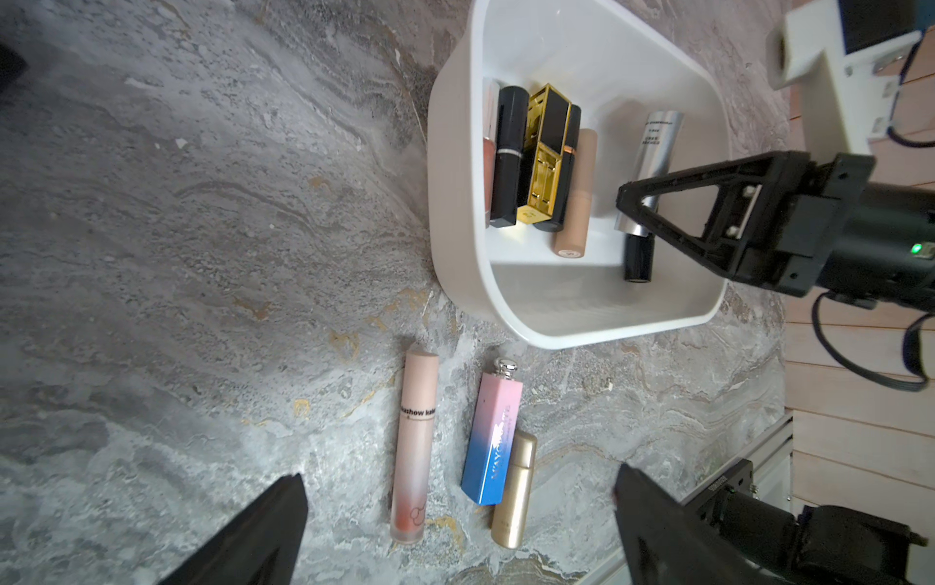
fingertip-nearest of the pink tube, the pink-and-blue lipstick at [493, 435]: pink tube
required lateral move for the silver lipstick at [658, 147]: right
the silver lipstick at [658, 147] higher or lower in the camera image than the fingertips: higher
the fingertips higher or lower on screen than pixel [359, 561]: higher
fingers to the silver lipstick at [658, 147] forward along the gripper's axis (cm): 19
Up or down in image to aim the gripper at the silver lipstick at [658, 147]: up
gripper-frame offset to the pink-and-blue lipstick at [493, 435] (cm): right 2, down 7, forward 8
